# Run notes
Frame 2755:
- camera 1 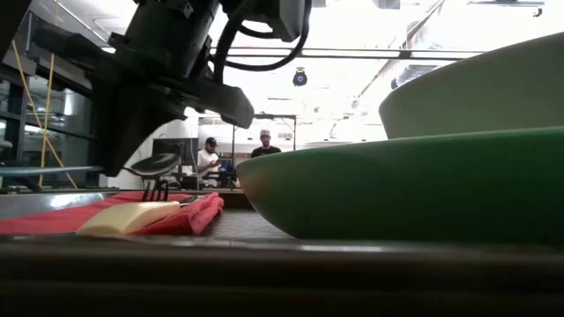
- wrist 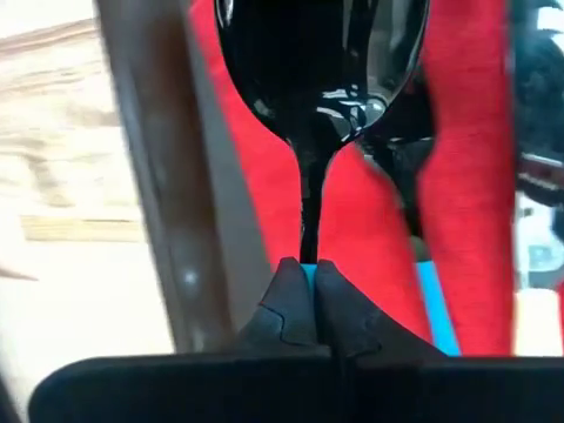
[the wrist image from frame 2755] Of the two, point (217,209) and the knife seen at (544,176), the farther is point (217,209).
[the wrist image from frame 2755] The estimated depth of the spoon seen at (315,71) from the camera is 8.1 cm.
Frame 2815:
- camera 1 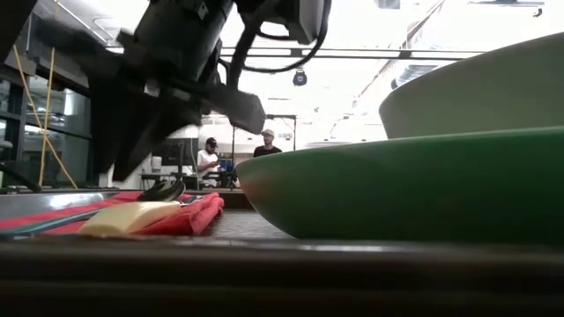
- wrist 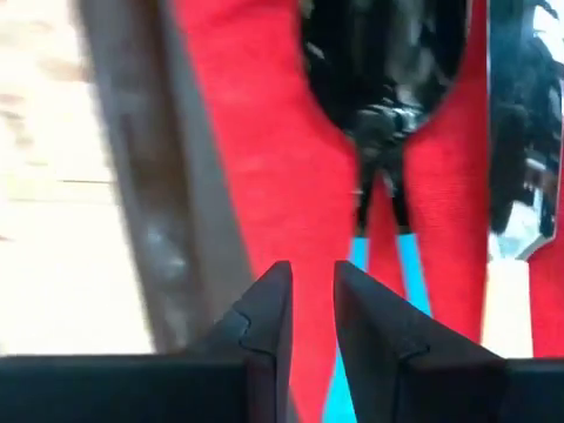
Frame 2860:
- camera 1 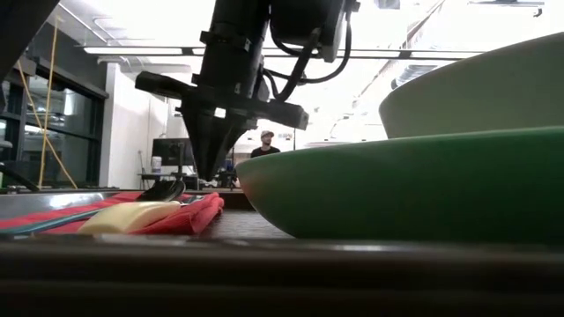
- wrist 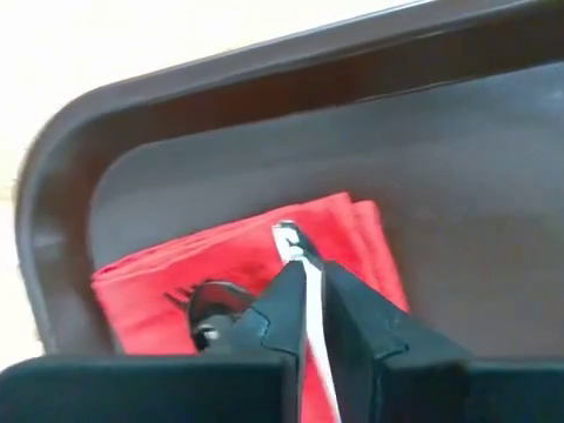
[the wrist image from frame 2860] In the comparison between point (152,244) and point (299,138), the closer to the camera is point (299,138).
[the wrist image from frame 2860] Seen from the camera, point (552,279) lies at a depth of 12.3 cm.
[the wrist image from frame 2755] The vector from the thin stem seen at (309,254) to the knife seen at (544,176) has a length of 6.7 cm.
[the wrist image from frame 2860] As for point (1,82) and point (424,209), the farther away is point (1,82).
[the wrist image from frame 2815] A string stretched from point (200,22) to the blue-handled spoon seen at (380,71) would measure 5.9 cm.
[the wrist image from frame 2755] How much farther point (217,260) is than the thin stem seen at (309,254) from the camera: 6.9 cm.
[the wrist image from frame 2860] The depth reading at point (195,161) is 14.8 cm.
